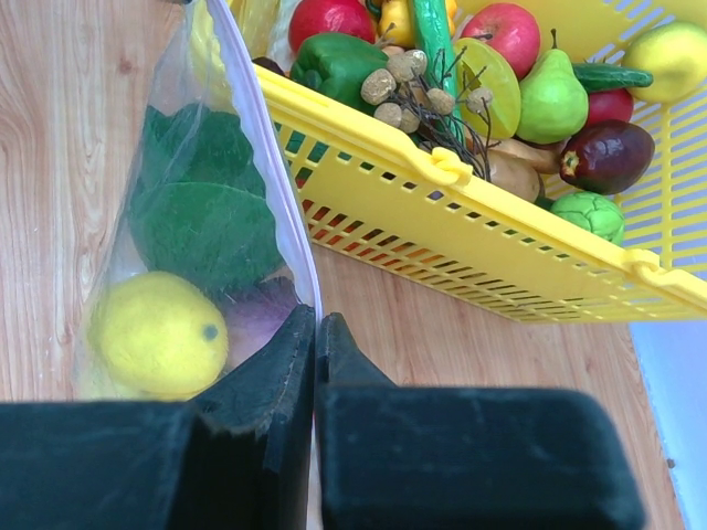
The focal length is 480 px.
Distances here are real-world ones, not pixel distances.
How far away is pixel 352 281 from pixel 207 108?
0.303 m

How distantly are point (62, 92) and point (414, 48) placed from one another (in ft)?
1.075

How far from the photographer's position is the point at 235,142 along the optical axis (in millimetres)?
198

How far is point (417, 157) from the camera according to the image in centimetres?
24.7

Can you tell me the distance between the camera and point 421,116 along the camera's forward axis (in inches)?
14.87

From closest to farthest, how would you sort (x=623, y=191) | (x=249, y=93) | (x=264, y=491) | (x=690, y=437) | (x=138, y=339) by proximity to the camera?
(x=264, y=491), (x=249, y=93), (x=138, y=339), (x=623, y=191), (x=690, y=437)

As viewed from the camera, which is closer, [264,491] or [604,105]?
[264,491]

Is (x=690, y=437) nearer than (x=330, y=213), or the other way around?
(x=330, y=213)

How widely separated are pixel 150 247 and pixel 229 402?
0.587ft

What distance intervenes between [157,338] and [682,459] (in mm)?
678

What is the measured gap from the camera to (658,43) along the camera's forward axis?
1.463ft

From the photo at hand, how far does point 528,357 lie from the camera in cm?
55.5

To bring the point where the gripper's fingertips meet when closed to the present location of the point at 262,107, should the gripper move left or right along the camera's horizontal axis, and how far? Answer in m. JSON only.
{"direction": "left", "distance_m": 0.020}

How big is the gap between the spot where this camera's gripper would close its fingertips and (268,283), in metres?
0.066

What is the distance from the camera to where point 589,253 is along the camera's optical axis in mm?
296

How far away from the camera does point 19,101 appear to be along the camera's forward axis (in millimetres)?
399

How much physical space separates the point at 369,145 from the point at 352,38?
0.612 ft

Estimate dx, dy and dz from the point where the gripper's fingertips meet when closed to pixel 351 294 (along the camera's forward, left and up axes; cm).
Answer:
(33.3, -0.9, -1.2)

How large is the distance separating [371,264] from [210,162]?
30.1 centimetres

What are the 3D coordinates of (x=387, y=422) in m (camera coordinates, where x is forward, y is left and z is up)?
(0.033, -0.002, -0.011)

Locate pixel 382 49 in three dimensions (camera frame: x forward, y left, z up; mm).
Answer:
(437, -27, 200)

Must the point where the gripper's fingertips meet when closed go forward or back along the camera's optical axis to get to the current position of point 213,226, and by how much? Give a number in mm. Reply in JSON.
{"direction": "forward", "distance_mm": 67}

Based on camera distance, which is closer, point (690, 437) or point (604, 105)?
point (604, 105)

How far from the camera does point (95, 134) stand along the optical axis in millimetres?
418

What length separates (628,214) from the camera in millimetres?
488

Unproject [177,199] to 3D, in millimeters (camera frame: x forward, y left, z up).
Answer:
(220, 83, 31)

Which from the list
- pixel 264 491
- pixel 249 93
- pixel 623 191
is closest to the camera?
pixel 264 491
